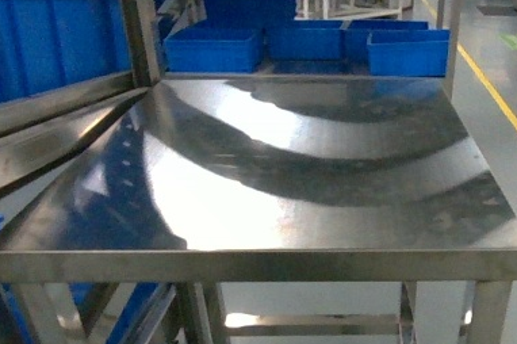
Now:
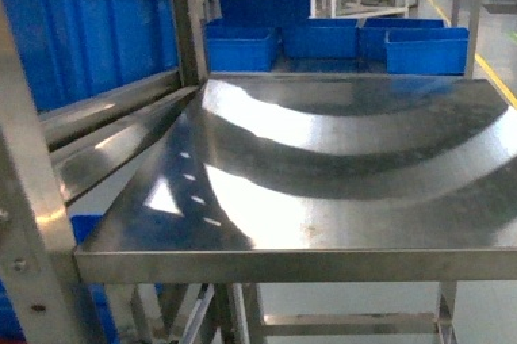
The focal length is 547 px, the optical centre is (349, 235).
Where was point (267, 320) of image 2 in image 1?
[229, 320]
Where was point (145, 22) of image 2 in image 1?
[94, 23]
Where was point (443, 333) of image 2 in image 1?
[403, 335]
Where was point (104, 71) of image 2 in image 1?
[45, 71]
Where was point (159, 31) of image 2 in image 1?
[111, 33]
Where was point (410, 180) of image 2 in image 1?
[333, 181]
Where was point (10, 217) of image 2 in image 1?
out of view
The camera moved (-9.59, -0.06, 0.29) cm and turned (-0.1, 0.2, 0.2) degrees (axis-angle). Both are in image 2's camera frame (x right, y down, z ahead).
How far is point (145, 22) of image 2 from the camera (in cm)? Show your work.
In image 1: (94, 23)
Lens distortion: small
With the camera's turn undone = (94, 23) rotated by (0.1, -0.2, -0.2) degrees = (91, 22)
Disparity in x = 91 - 145 = -54 px
Pixels from centre = 91 - 349 = -258 px
Depth = (focal length * move right - pixels from centre * move ahead) / disparity = (547 * (-9.59) - (-258) * 0.29) / (-54) = (-5245.73 - (-74.82)) / (-54) = -5170.91 / (-54) = 95.8 cm
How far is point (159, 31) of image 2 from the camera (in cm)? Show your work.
In image 1: (111, 33)
Lens distortion: small
With the camera's turn undone = (111, 33) rotated by (0.1, -0.2, -0.2) degrees = (108, 32)
Disparity in x = 108 - 159 = -51 px
Pixels from centre = 108 - 349 = -241 px
Depth = (focal length * move right - pixels from centre * move ahead) / disparity = (547 * (-9.59) - (-241) * 0.29) / (-51) = (-5245.73 - (-69.89)) / (-51) = -5175.84 / (-51) = 101.5 cm
